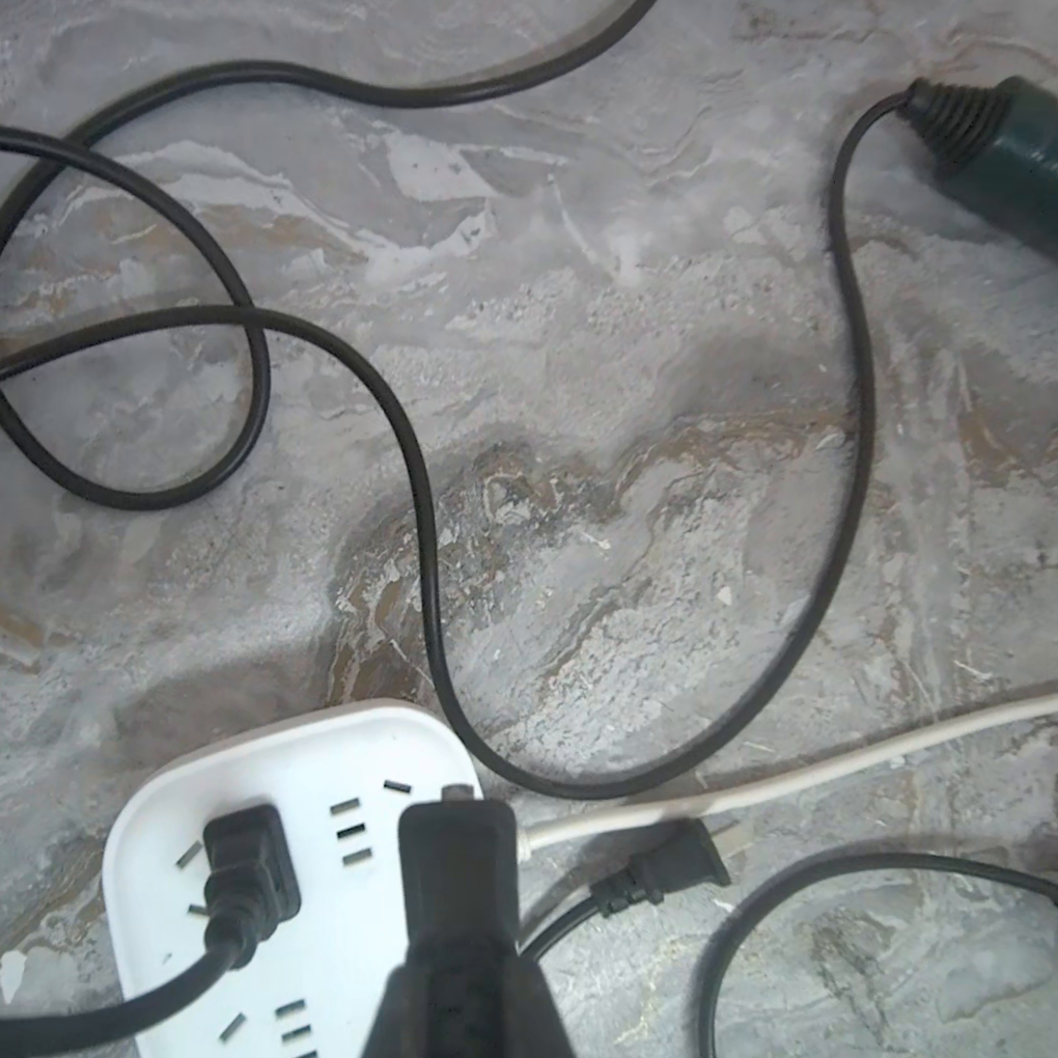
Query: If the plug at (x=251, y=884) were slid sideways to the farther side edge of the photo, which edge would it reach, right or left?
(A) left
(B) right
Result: B
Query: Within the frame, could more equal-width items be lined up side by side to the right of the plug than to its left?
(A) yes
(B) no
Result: A
